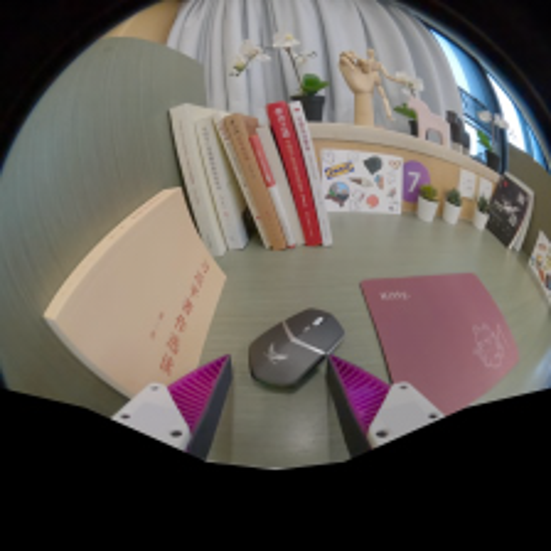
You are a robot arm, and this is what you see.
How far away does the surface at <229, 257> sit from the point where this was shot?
Maybe 367 mm.
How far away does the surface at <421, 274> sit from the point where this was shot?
Maybe 289 mm.
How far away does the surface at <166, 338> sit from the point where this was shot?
Maybe 174 mm.
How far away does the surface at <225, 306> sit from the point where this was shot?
Maybe 277 mm.
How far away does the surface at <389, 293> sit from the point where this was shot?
Maybe 264 mm.
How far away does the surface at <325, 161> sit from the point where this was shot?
Maybe 429 mm.
